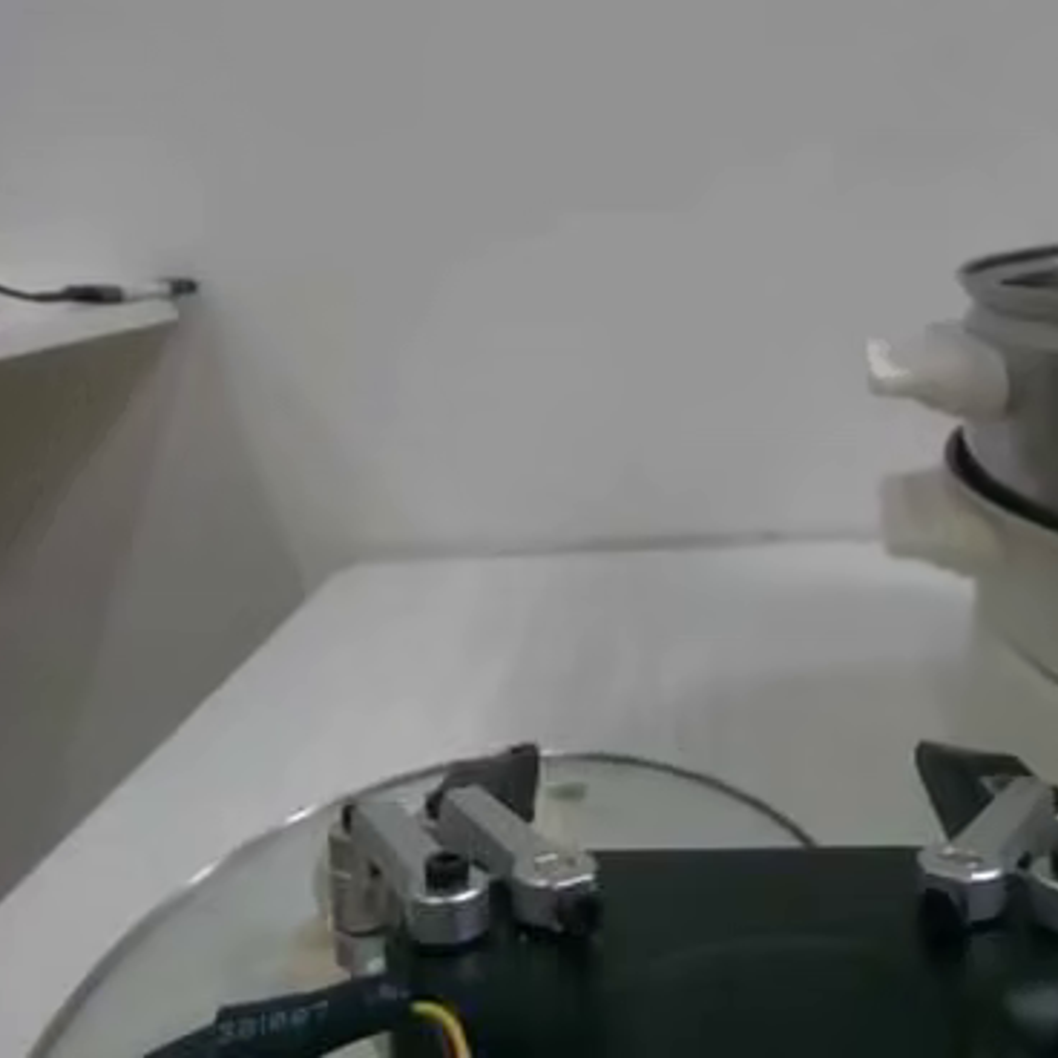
* **width of the handle at (938, 369) in scene:** 47 millimeters.
* **range to the handle at (938, 369):** 326 millimeters.
